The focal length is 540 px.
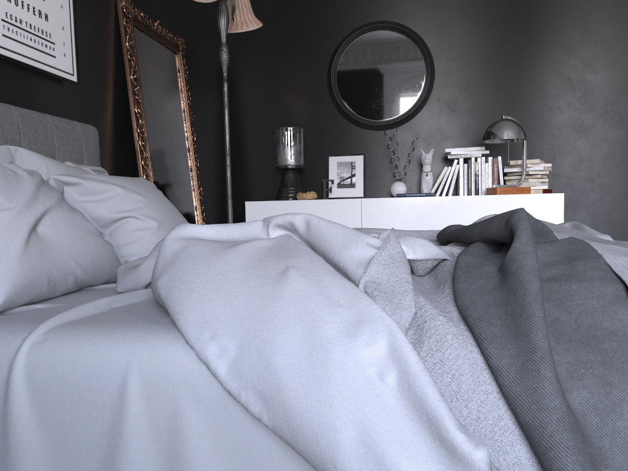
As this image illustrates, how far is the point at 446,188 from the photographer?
437 cm

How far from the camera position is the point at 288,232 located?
148cm

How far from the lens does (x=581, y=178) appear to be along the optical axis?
14.9 ft

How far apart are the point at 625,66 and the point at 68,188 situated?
171 inches

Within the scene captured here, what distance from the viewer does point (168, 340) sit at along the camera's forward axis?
3.69 feet

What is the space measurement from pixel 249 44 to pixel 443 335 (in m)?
4.44

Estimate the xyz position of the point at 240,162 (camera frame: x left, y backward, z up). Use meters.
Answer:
(0.68, -4.99, 0.77)

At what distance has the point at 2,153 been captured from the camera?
2110 millimetres

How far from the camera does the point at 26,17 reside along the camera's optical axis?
254 cm

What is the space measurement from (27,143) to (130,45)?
1408 mm

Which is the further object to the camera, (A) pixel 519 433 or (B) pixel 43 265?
(B) pixel 43 265

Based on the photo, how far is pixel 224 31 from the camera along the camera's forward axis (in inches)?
135

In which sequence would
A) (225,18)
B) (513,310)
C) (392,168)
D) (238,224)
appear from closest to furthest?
1. (513,310)
2. (238,224)
3. (225,18)
4. (392,168)

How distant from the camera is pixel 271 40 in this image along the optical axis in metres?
4.86

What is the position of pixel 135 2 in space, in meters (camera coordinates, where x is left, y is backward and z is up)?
(1.21, -3.70, 1.66)

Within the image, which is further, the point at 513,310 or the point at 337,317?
the point at 337,317

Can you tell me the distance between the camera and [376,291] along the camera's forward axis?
1.10 metres

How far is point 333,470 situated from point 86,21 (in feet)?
10.1

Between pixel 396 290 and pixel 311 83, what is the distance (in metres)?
4.03

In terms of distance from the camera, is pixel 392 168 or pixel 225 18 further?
pixel 392 168

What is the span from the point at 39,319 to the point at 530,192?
363cm

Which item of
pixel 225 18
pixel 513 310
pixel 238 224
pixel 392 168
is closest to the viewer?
pixel 513 310

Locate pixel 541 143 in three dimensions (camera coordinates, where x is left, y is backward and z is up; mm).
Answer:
(-1911, -4561, 860)
